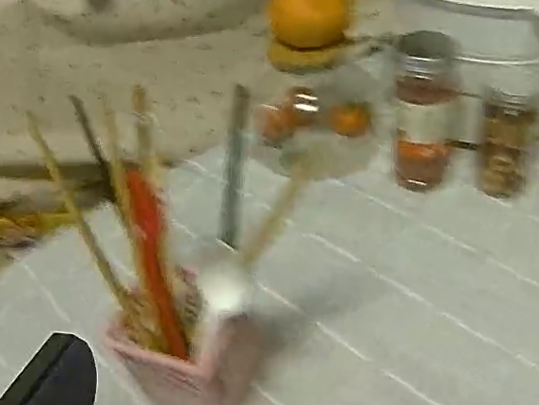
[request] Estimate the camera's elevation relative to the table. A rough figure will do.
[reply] 37 centimetres
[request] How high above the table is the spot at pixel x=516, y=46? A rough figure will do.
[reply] 13 centimetres
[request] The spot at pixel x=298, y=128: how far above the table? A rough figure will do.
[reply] 3 centimetres
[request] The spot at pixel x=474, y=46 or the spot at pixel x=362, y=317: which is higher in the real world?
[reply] the spot at pixel x=474, y=46
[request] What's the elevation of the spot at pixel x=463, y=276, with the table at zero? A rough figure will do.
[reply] 0 centimetres
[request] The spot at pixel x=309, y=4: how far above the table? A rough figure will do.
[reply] 17 centimetres
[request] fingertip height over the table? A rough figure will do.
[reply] 26 centimetres
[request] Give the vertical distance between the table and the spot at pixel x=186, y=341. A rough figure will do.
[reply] 6 centimetres
